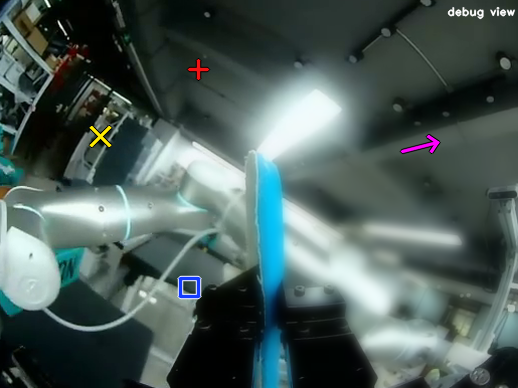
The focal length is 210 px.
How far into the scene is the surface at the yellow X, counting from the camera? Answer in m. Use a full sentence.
The photo places the surface at the yellow X at a depth of 3.83 meters.

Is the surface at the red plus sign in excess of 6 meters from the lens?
No.

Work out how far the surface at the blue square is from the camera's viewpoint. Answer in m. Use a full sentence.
Relative to the camera, the surface at the blue square sits at a depth of 1.32 meters.

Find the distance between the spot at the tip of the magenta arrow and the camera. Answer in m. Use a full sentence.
From where the picture was taken, the spot at the tip of the magenta arrow is about 1.59 meters away.

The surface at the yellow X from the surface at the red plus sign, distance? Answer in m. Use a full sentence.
Between the surface at the yellow X and the surface at the red plus sign, the distance is 2.79 meters.

